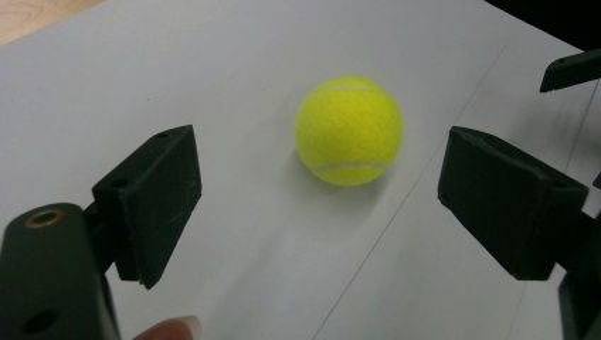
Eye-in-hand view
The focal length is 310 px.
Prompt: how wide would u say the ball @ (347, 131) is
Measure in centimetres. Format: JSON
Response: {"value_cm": 6.2}

